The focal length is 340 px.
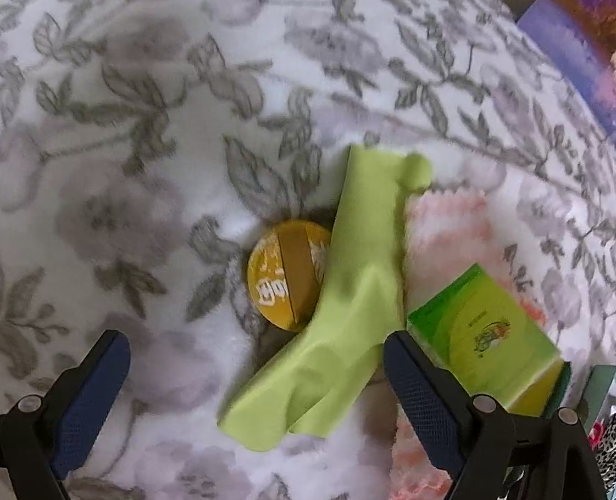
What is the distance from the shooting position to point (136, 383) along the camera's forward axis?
0.463 ft

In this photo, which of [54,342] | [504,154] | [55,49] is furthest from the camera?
[504,154]

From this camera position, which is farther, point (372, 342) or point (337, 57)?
point (337, 57)

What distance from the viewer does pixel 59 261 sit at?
0.461 feet

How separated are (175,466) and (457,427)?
0.466 feet

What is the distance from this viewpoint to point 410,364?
96mm

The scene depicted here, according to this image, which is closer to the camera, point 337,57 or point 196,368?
point 196,368

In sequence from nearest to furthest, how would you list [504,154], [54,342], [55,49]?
[54,342]
[55,49]
[504,154]

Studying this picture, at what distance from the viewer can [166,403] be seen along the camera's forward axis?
0.14 metres

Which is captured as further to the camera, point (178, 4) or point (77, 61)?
point (178, 4)

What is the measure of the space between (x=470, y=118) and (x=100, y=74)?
0.26 metres

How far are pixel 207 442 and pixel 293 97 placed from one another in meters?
0.19

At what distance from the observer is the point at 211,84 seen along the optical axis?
0.17 metres

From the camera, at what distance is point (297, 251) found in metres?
0.15

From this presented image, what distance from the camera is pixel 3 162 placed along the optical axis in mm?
137

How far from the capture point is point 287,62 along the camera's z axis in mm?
193

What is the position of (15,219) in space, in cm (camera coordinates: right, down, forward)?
(-16.2, -1.6, 13.6)

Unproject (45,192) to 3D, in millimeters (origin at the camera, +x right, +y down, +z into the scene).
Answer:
(-144, -32, 143)

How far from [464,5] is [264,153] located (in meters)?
0.30

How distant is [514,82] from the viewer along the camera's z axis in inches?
9.96

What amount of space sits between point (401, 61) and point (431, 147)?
8.3 centimetres

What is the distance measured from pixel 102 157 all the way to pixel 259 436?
17.0 cm

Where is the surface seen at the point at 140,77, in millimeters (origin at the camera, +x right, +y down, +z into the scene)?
(-97, -104, 164)
